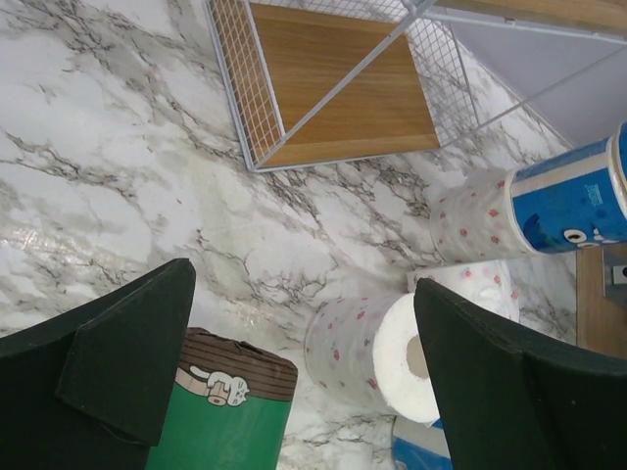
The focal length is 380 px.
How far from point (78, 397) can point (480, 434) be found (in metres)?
0.089

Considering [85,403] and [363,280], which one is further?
[363,280]

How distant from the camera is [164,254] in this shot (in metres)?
0.345

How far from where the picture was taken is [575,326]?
671mm

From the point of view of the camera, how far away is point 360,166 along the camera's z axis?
1.582ft

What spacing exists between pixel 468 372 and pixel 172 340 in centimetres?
9.2

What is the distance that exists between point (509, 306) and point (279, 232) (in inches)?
10.31

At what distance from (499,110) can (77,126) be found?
646 mm

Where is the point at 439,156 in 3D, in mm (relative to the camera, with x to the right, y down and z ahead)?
(182, -123, 565)

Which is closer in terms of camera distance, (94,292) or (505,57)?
(94,292)

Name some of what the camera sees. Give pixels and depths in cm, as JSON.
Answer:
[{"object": "green roll", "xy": [230, 411], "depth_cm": 24.8}, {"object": "speckled roll", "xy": [377, 352], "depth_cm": 30.4}]

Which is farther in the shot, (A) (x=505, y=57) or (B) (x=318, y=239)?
(A) (x=505, y=57)

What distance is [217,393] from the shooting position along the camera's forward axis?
0.247 metres

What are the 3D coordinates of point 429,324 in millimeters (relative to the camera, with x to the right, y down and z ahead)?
(38, 29, 129)

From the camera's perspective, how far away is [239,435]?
249 millimetres

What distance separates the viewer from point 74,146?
0.323 meters

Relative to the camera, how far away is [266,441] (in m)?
0.263

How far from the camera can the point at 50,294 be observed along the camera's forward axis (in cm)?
29.6
